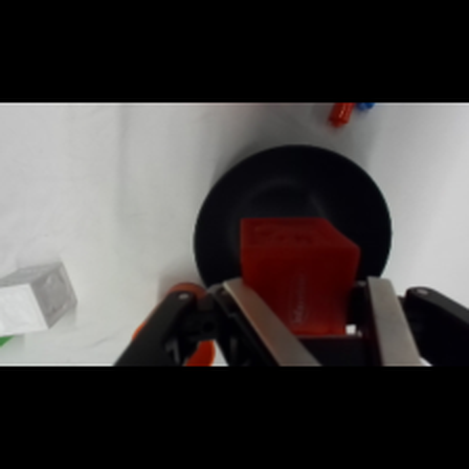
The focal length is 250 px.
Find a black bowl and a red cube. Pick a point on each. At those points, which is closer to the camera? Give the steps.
Black bowl: at (214, 225), depth ≈ 25.2 cm
Red cube: at (296, 275), depth ≈ 11.5 cm
Depths: 11.5 < 25.2
Answer: red cube
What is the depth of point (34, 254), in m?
0.295
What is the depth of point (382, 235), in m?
0.234
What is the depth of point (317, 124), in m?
0.255
